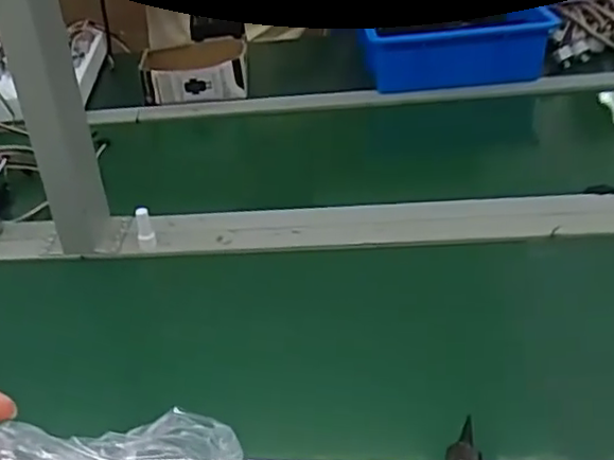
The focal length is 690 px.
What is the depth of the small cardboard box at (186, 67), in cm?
116.3
